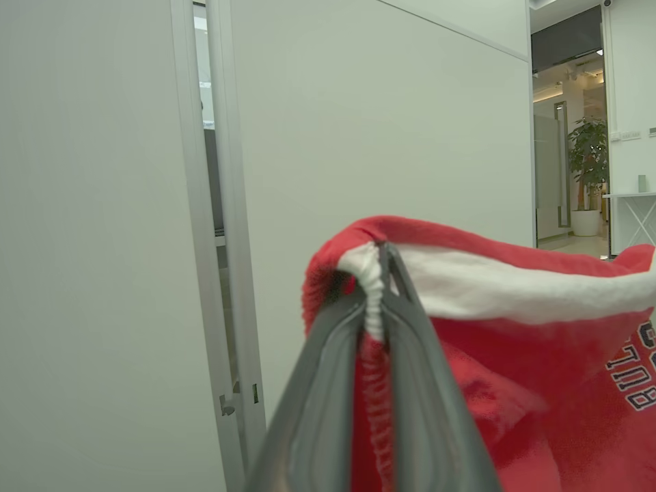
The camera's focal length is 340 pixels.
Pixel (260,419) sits 60.1 centimeters from the camera.
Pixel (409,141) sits 74.2 centimeters from the camera.
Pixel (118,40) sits 45.2 centimeters from the camera.
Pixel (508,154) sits 95.1 centimeters from the camera.
